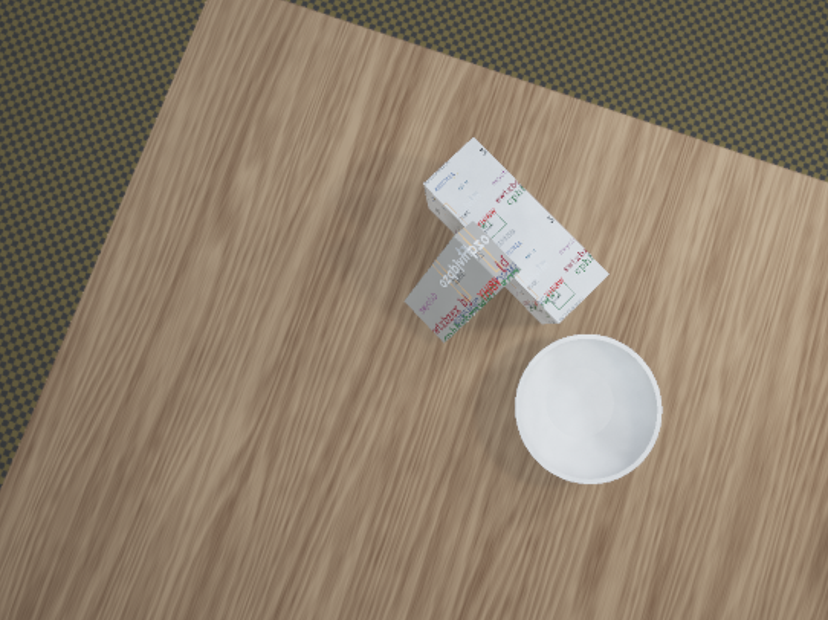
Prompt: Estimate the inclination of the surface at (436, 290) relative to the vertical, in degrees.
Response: 34 deg

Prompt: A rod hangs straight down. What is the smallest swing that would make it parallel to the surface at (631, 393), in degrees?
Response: 49 deg

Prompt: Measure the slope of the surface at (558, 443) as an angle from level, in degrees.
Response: 36 deg

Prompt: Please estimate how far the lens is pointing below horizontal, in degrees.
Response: 85 deg

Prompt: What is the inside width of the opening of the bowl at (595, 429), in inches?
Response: 4.2 inches

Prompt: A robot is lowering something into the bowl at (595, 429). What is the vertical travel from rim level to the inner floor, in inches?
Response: 1.2 inches

